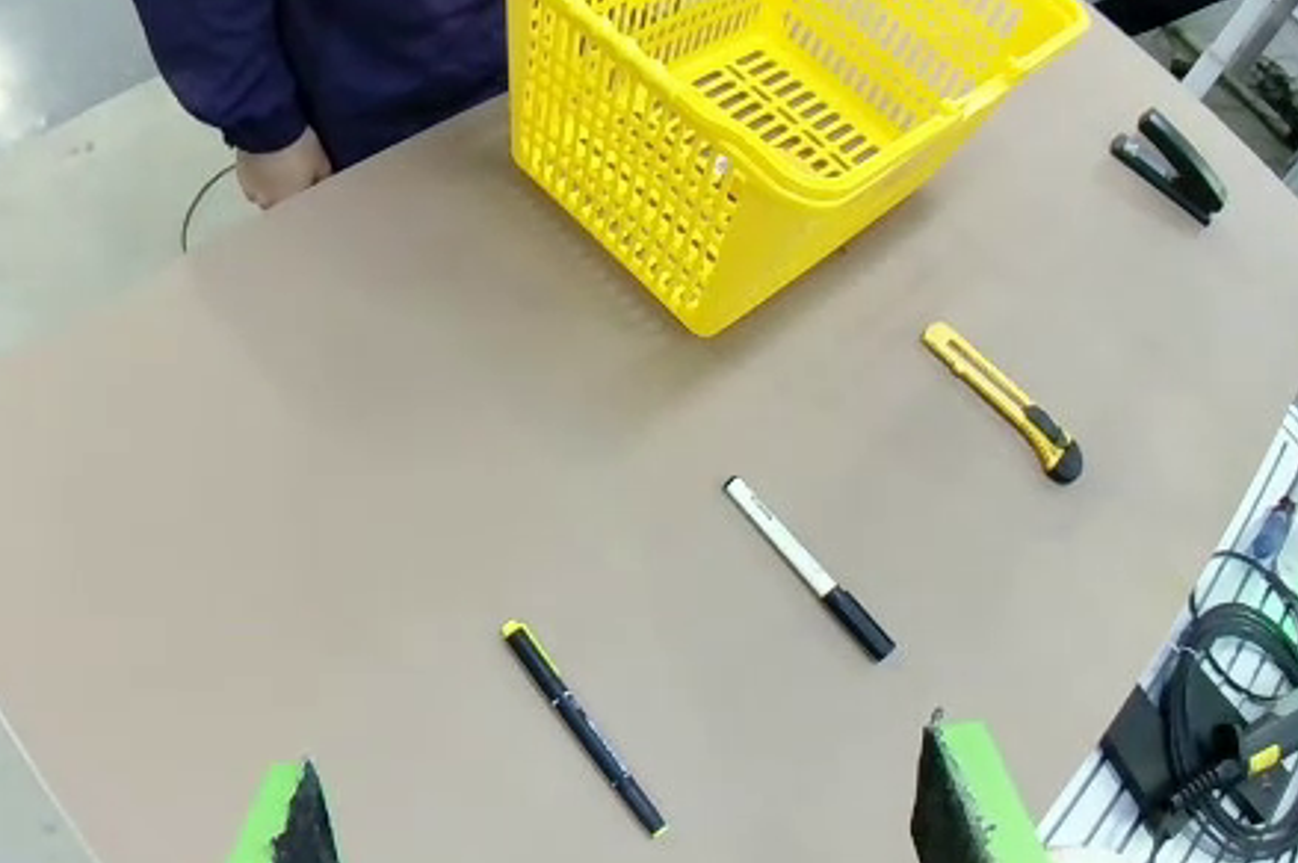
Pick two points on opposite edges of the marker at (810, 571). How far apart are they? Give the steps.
Real size ≈ 13.9 cm
Edge pixels: (728, 480), (889, 658)
Apparent size = √((889 − 728)² + (658 − 480)²) = 240 px
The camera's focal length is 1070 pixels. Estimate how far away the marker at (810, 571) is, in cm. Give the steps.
Depth = focal length × real size / apparent size = 1070 × 13.9 / 240 = 62.0 cm
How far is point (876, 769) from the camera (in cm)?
55.1
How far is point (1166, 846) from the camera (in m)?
0.702
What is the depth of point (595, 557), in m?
0.583
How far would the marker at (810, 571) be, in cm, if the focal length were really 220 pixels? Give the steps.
Depth = focal length × real size / apparent size = 220 × 13.9 / 240 = 12.7 cm
